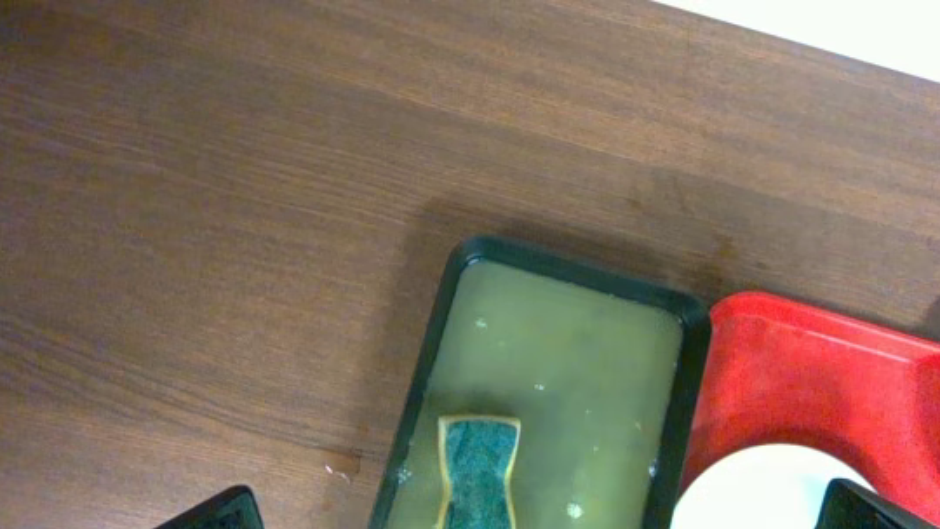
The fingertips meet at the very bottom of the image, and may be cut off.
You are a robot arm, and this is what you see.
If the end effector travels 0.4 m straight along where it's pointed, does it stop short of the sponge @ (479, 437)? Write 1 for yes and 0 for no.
0

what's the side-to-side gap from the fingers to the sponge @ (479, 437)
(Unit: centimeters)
4.3 cm left

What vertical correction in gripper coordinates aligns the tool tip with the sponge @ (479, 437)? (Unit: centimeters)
16.4 cm down

